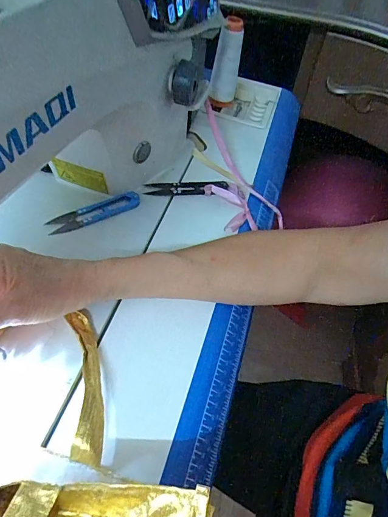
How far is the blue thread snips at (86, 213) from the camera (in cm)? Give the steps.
Edges: (50, 232), (140, 200)
Actual size ≈ 10.5 cm
Size in the image = √((140 − 50)² + (232 − 200)²) = 96 px
Focal length ≈ 360 px
Distance from the camera = focal length × actual size / size in the image = 360 × 10.5 / 96 = 39.4 cm
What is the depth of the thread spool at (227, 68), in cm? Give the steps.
Edges: (233, 16), (218, 110)
Actual size ≈ 13.8 cm
Size in the image = √((233 − 218)² + (110 − 16)²) = 95 px
Distance from the camera = focal length × actual size / size in the image = 360 × 13.8 / 95 = 52.3 cm
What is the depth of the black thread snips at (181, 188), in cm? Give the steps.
Edges: (143, 190), (229, 187)
Actual size ≈ 10.6 cm
Size in the image = √((229 − 143)² + (190 − 187)²) = 86 px
Distance from the camera = focal length × actual size / size in the image = 360 × 10.6 / 86 = 44.4 cm
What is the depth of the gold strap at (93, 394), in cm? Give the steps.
Edges: (82, 310), (88, 465)
Actual size ≈ 12.5 cm
Size in the image = √((88 − 82)² + (465 − 310)²) = 155 px
Distance from the camera = focal length × actual size / size in the image = 360 × 12.5 / 155 = 29.0 cm
